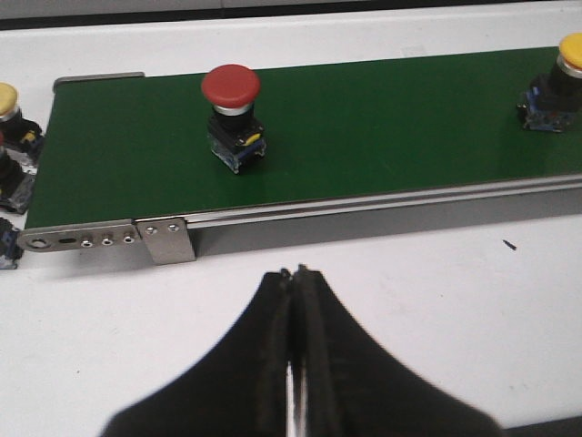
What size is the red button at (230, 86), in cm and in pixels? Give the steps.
Real span: about 3.9 cm
Edges: (201, 86), (259, 86)
Apparent span = 259 - 201 = 58 px
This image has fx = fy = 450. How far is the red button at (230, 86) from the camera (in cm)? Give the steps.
Distance from the camera = focal length * real span / apparent span = 450 * 3.9 / 58 = 30.3 cm
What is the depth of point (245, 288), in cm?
37.3
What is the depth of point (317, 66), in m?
0.420
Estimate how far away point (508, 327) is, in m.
0.362
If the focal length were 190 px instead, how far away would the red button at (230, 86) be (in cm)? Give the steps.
Distance from the camera = focal length * real span / apparent span = 190 * 3.9 / 58 = 12.8 cm
